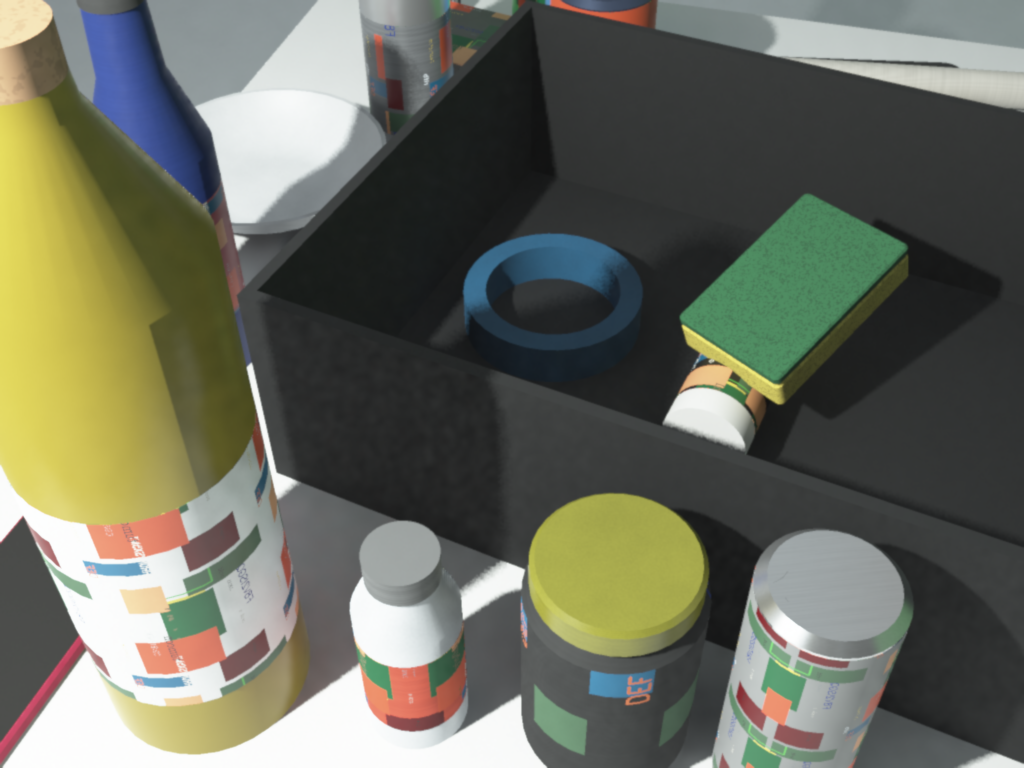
The sponge seen at (795, 296) appears at a camera distance of 59 centimeters.
By my estimate, the bowl seen at (287, 153) is 81 centimeters from the camera.
The distance between the lens and the bottle seen at (409, 637) is 45 centimeters.
